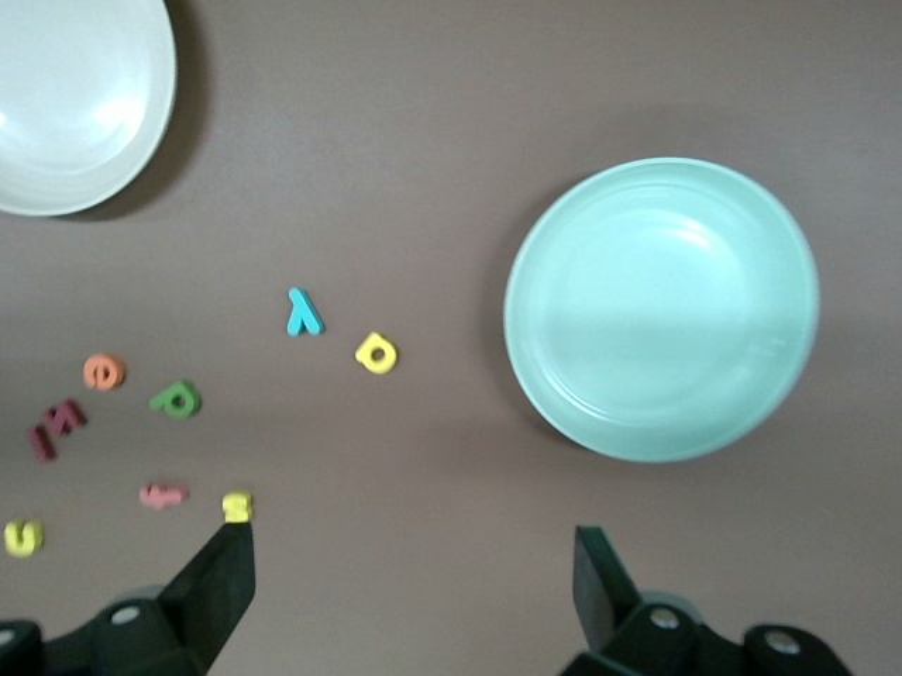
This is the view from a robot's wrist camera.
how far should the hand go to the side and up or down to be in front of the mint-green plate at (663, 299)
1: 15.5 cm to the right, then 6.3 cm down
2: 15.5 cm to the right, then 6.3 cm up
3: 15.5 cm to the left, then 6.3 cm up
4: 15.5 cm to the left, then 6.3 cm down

2

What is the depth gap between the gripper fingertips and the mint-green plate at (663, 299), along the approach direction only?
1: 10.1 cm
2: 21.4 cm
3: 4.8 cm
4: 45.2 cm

2

